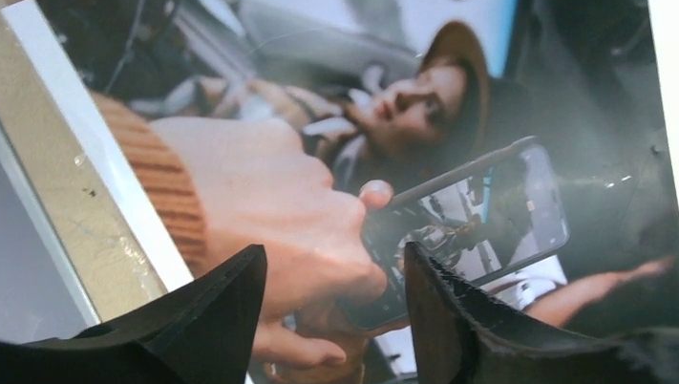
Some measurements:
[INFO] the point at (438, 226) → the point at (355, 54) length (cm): 10.1
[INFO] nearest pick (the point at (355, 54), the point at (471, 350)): point at (471, 350)
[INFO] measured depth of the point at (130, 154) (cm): 22.2
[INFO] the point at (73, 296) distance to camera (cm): 26.2
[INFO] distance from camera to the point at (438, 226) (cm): 22.4
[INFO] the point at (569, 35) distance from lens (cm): 18.6
